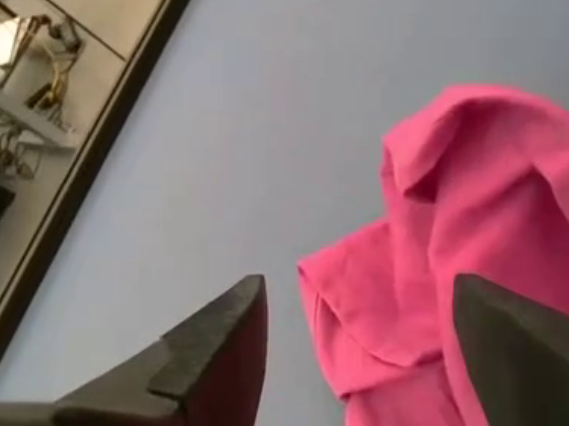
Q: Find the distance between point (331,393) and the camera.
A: About 259 millimeters.
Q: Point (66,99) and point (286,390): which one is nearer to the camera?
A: It's point (286,390).
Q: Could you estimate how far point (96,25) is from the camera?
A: Estimated at 3096 millimeters.
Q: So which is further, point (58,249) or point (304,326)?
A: Farther: point (58,249)
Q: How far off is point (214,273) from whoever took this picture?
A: I'd say 340 millimeters.
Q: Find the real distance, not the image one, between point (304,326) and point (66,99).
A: Around 2920 millimeters.
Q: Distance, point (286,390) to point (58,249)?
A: Around 274 millimeters, point to point.
